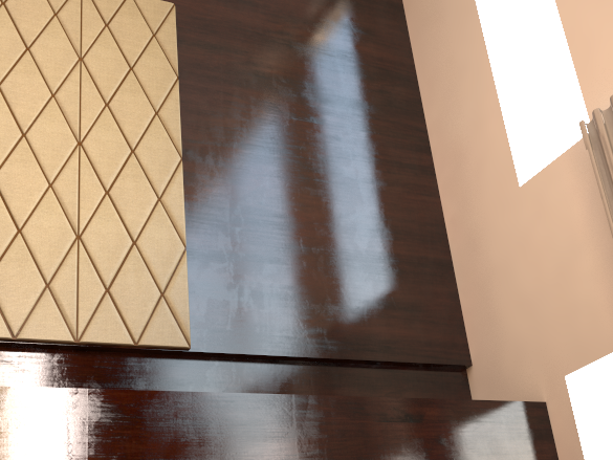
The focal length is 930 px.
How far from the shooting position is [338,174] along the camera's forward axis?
19.8 feet

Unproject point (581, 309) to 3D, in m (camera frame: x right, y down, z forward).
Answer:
(1.49, 0.43, 4.99)

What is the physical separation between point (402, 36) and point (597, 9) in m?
2.04

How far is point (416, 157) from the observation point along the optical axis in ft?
21.1

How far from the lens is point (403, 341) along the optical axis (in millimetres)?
5671

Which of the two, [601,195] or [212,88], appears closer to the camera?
[601,195]

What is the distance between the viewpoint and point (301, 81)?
6264 millimetres

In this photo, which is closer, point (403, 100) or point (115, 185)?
point (115, 185)

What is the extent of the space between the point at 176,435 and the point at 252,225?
5.57ft

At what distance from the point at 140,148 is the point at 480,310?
230 centimetres

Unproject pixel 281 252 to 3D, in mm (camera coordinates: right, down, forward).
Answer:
(-149, 131, 5570)

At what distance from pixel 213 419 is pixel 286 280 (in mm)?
1384

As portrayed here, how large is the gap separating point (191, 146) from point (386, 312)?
5.12 feet

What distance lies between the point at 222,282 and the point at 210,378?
555 mm

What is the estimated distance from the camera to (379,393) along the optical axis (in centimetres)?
551

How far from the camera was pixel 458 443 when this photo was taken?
4790 mm

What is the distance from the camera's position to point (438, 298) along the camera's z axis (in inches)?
234

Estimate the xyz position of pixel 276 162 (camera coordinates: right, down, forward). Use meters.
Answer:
(-0.19, -0.42, 5.85)

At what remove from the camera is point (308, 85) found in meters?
6.28

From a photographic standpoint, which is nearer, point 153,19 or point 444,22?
point 153,19

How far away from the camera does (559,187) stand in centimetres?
526

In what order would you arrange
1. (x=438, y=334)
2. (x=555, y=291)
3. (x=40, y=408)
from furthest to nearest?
(x=438, y=334) > (x=555, y=291) > (x=40, y=408)

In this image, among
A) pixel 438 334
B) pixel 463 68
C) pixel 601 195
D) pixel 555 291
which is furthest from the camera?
pixel 463 68
